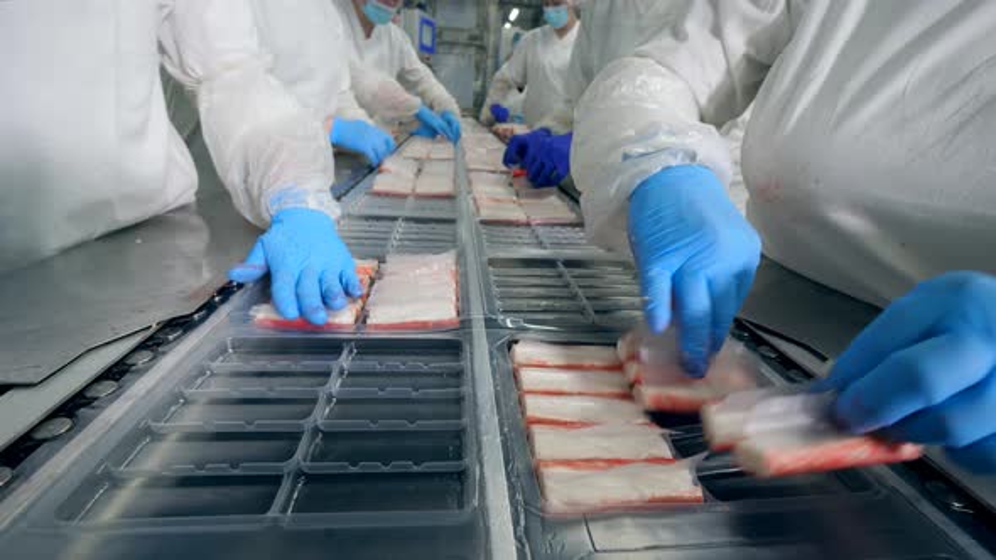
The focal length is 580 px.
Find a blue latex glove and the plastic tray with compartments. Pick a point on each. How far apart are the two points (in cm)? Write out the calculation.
Blue latex glove: pixel (691, 258), depth ≈ 46.7 cm
Plastic tray with compartments: pixel (561, 292), depth ≈ 61.8 cm
Difference in the image plane ≈ 9.4 cm
Depth difference = 61.8 - 46.7 = 15.1 cm
Straight-line distance = sqrt(difference in the image plane^2 + depth difference^2) = sqrt(9.4^2 + 15.1^2) = 17.8 cm
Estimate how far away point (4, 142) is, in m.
0.551
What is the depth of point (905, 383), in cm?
31.7
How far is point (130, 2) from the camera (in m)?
0.634
